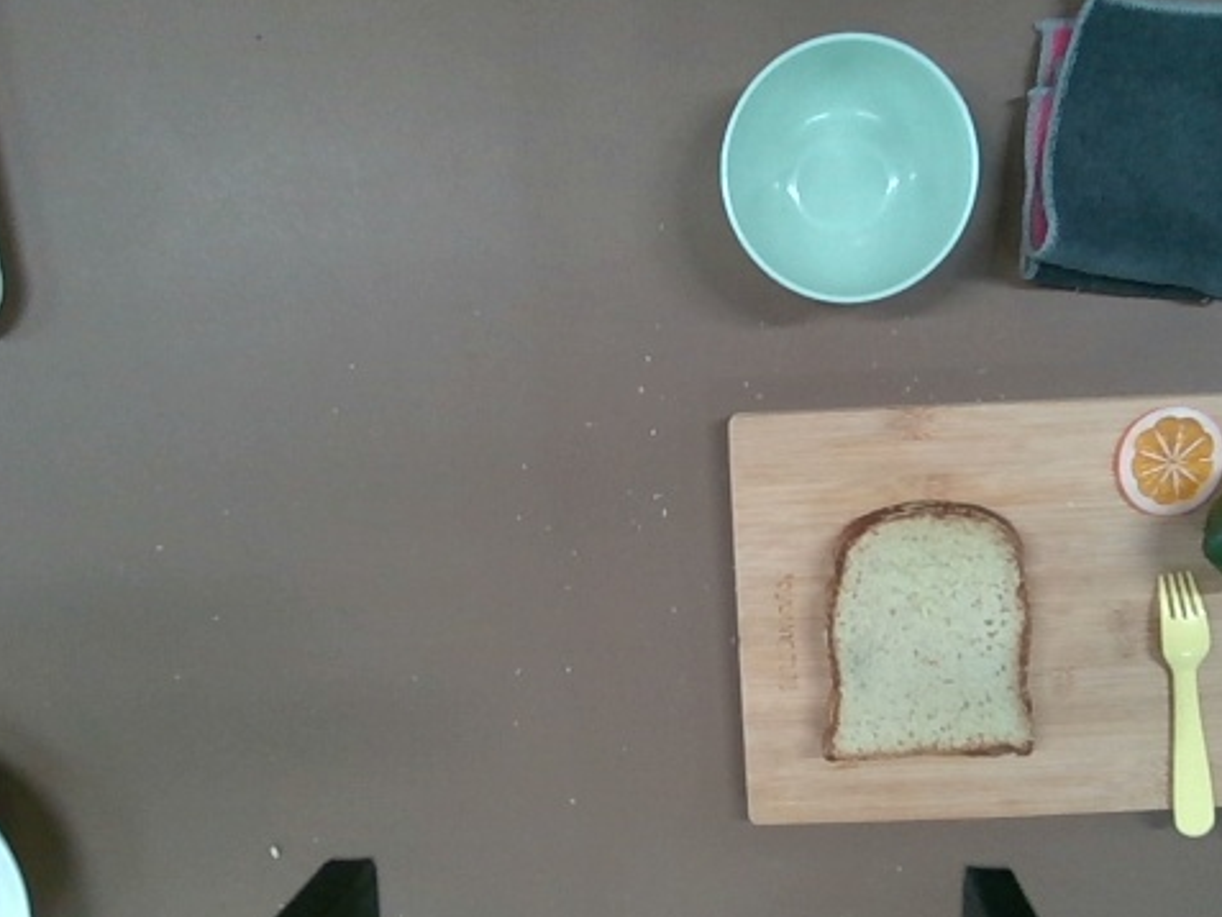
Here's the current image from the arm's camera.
How far into the scene is the cutting board at <1020, 459>, counting from the camera in mm? Format: JSON
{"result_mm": 527}
Would a 45 mm slot accommodate the bread at <928, 600> widthwise? Format: JSON
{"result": false}
